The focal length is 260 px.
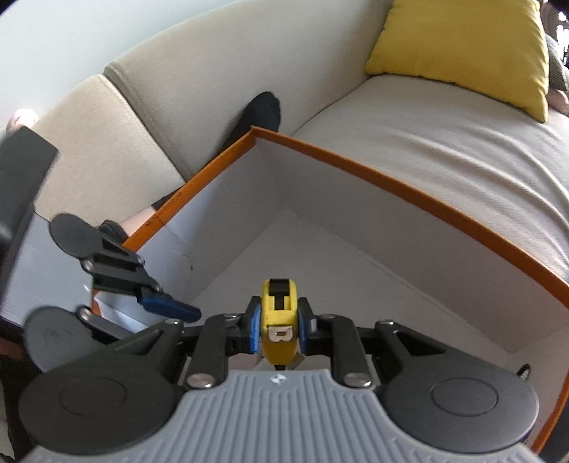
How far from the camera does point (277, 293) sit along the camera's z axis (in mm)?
123

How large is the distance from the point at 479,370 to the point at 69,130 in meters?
0.457

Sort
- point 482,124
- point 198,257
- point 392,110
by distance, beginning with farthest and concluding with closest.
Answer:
point 392,110 → point 482,124 → point 198,257

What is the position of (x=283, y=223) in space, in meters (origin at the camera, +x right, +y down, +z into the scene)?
(0.006, -0.019, 0.285)

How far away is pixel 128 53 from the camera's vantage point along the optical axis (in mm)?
300

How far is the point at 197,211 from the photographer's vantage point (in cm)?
21.8

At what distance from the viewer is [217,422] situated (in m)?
0.043

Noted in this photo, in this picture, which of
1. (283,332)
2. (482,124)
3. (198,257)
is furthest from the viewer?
(482,124)

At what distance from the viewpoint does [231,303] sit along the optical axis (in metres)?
0.246

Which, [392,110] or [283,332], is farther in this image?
[392,110]

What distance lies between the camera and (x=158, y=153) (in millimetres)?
355

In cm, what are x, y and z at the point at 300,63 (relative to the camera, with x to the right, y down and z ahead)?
(4.4, -33.9, 43.3)

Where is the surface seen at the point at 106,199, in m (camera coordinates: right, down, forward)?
(-0.241, -0.058, 0.321)

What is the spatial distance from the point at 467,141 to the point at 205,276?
385 mm

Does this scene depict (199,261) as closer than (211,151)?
Yes

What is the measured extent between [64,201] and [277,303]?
0.351 metres

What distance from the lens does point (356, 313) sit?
20.7cm

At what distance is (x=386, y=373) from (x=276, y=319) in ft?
0.179

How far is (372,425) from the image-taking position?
1.59 inches

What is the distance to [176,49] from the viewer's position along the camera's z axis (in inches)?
12.76

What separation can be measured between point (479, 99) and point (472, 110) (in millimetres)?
58

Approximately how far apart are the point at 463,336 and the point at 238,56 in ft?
1.599

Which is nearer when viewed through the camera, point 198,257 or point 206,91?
point 198,257
